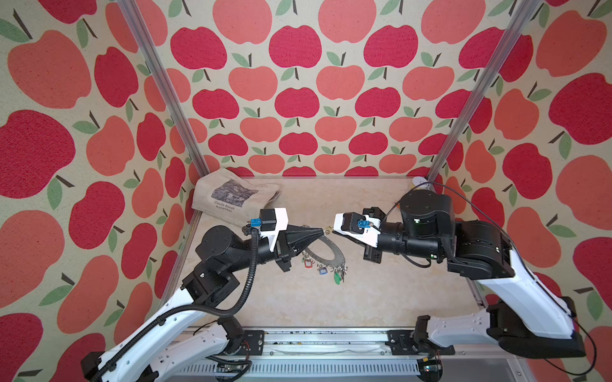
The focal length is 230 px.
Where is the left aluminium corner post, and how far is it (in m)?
(177, 111), 0.969 m
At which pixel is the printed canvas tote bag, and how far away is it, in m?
(217, 192), 1.065 m
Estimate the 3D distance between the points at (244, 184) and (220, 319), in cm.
69.1
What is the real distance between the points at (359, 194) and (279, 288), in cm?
60.0
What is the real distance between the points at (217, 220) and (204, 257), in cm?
71.4
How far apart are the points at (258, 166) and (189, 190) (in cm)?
35.3
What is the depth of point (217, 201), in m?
1.051
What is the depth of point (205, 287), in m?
0.442
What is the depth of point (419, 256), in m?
0.398
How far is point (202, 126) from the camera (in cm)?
105.5
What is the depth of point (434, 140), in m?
1.093
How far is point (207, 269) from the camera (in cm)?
46.2
